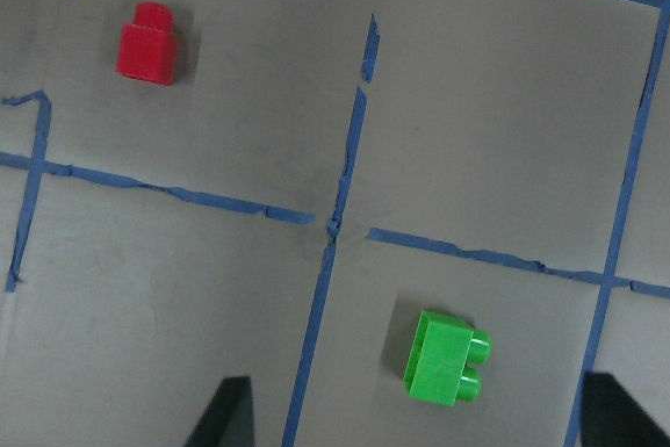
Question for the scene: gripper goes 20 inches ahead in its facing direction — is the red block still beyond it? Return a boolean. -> false
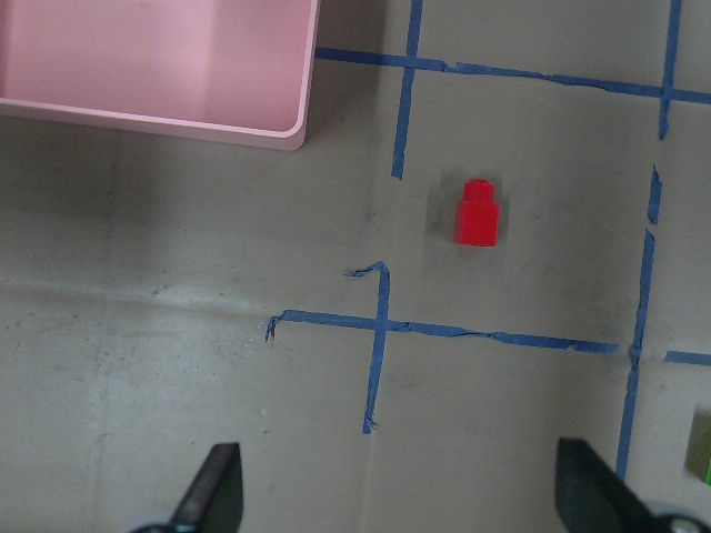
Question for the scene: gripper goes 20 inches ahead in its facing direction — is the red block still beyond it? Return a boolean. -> false
